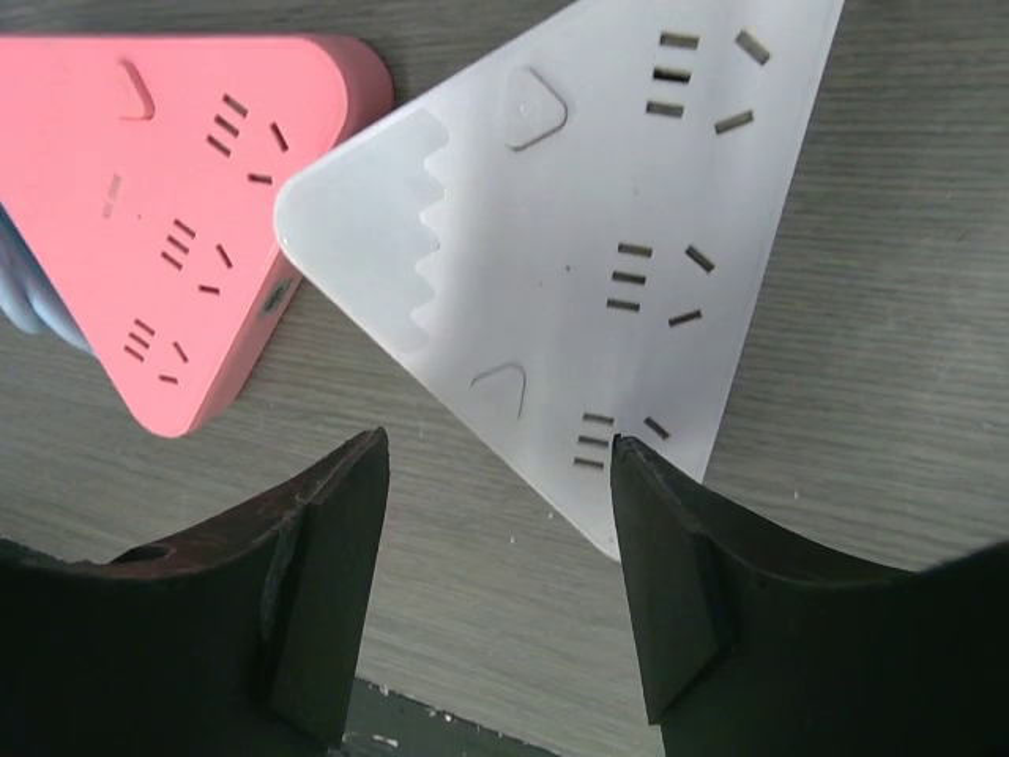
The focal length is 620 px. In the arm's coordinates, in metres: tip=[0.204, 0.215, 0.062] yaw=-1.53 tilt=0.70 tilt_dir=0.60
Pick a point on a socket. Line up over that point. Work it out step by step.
Socket: pixel (148, 149)
Where the gripper would land: (508, 440)
Gap right in the image ≈ -0.115 m
Gap up in the image ≈ 0.072 m
Image right, in the arm's axes = (cos(yaw), sin(yaw)) = (cos(-1.53), sin(-1.53)) = (0.041, -0.999)
Image up, in the arm's axes = (-sin(yaw), cos(yaw)) = (0.999, 0.041)
Move = gap right × image right + gap up × image up = -0.115 × (0.041, -0.999) + 0.072 × (0.999, 0.041) = (0.067, 0.118) m
Goal = tip + move = (0.204, 0.215) + (0.067, 0.118) = (0.271, 0.333) m
Distance to move = √(0.067² + 0.118²) = 0.136 m
Already lined up (within 0.02 m)? 0.136 ≥ 0.02, so no
